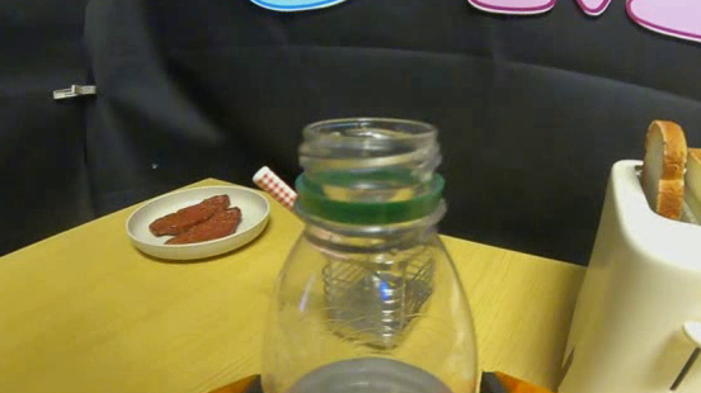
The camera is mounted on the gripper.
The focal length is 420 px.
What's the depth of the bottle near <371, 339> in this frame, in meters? Somewhere near 0.097 m.
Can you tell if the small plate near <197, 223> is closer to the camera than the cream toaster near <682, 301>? No.
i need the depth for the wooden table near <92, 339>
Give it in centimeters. I'd estimate 31.6 cm.
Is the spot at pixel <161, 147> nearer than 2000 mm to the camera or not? Yes.
